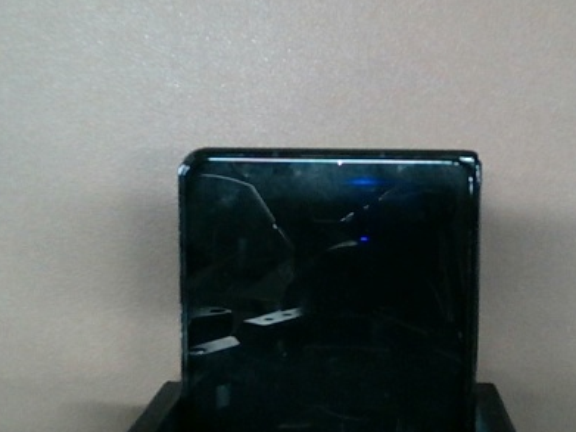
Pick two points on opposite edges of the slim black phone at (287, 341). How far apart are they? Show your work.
Actual span ≈ 6.8 cm
Opposite edges: (183, 341), (476, 341)
Apparent span = 476 - 183 = 293 px
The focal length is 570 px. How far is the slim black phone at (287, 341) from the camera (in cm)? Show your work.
Distance = focal length * actual span / apparent span = 570 * 6.8 / 293 = 13.2 cm
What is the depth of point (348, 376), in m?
0.130
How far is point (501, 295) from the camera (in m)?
0.161
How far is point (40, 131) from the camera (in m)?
0.147
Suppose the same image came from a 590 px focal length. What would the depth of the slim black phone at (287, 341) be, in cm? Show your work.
Distance = focal length * actual span / apparent span = 590 * 6.8 / 293 = 13.7 cm
